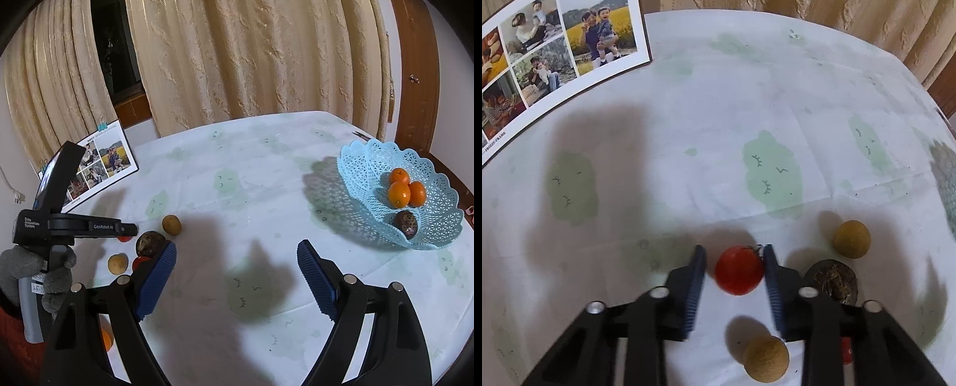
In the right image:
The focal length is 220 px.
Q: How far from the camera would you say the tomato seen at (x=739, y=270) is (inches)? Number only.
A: 4.3
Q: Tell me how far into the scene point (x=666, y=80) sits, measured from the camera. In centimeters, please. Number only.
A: 18.9
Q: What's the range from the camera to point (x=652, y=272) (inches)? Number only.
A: 4.7
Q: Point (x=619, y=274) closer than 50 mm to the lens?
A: No.
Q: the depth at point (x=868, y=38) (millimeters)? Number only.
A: 484
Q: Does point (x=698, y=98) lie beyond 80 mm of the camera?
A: Yes.
